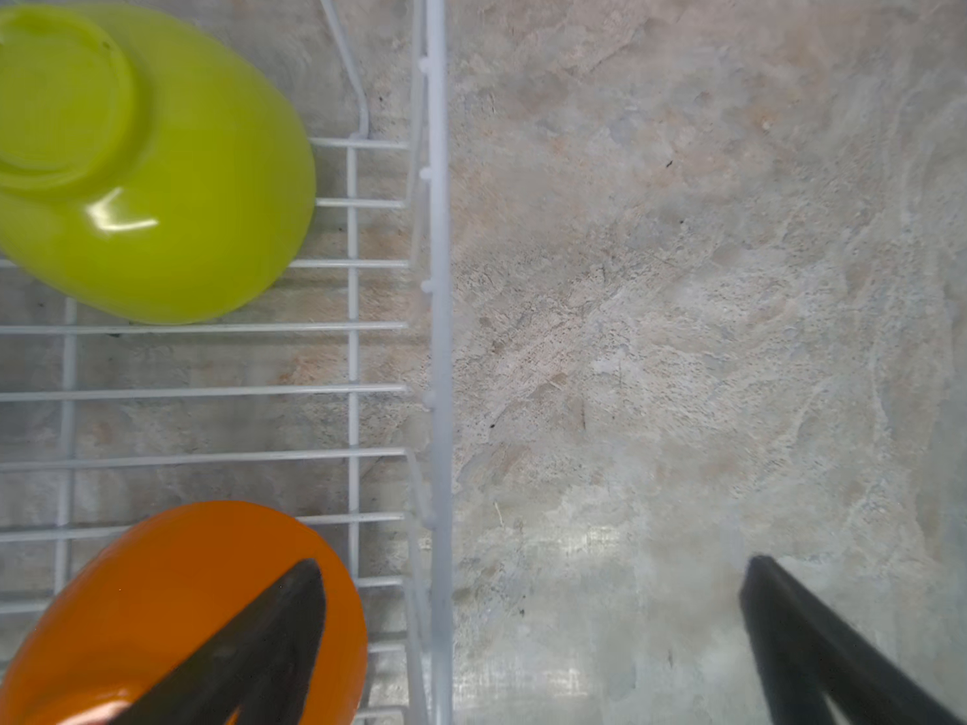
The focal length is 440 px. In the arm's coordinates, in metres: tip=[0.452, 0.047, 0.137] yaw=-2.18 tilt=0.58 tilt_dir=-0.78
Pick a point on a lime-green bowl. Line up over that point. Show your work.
Lime-green bowl: at (130, 149)
Where the gripper would land: (502, 470)
Gap right in the picture ≈ -0.114 m
Gap up in the picture ≈ 0.106 m
Picture right, in the arm's axes = (cos(yaw), sin(yaw)) = (cos(-2.18), sin(-2.18)) = (-0.572, -0.820)
Picture up, in the arm's axes = (-sin(yaw), cos(yaw)) = (0.820, -0.572)
Move = gap right × picture right + gap up × picture up = -0.114 × (-0.572, -0.820) + 0.106 × (0.820, -0.572) = (0.152, 0.033) m
Target = tip + move = (0.452, 0.047) + (0.152, 0.033) = (0.604, 0.080) m
Length of the move = √(0.152² + 0.033²) = 0.156 m
Lined up before the move (within 0.02 m)? 0.156 ≥ 0.02, so no
